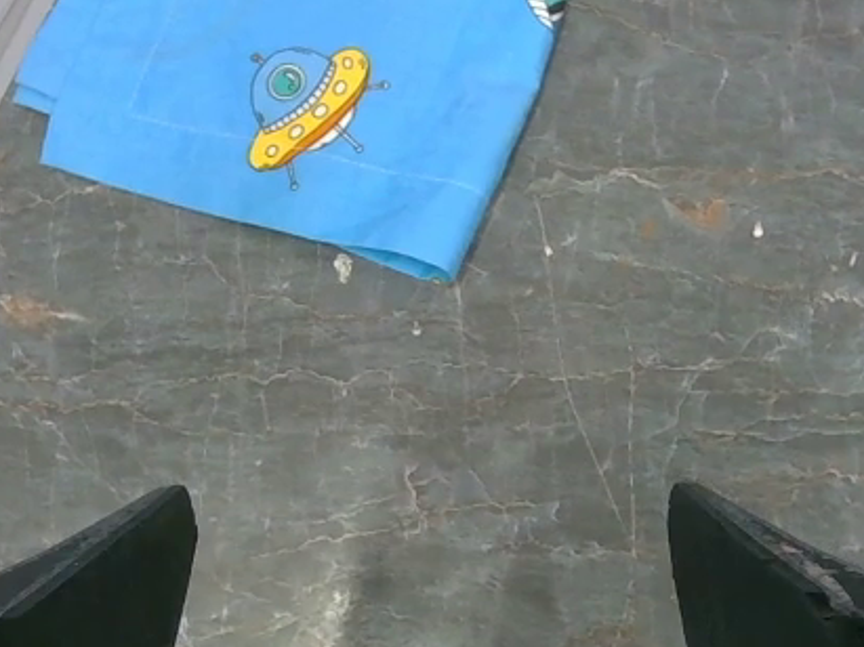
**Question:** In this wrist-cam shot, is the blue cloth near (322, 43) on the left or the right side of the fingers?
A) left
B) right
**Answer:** A) left

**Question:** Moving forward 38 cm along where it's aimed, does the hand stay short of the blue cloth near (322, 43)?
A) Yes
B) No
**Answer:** B) No

